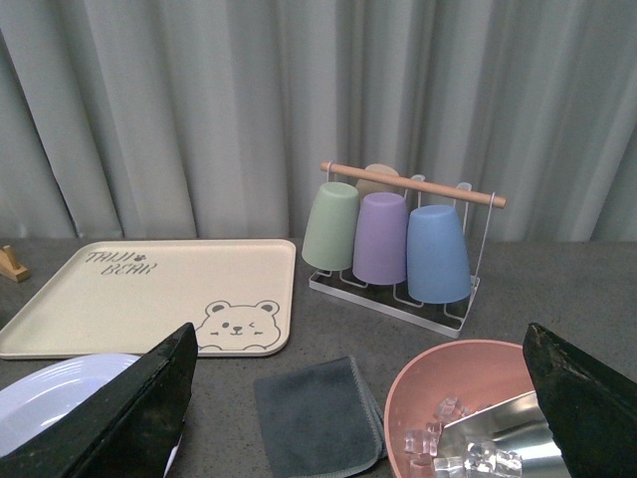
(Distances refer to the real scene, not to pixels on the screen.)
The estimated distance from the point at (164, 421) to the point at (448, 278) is 44.0cm.
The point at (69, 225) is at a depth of 74.8cm.
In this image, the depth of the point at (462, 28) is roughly 59.9cm.
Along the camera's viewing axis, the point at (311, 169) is 70.5cm out.
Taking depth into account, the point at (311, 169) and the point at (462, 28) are 32.3cm apart.
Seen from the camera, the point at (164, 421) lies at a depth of 8.3cm.
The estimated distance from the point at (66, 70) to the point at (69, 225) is 28.6cm.
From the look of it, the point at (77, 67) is 62.3cm from the camera.
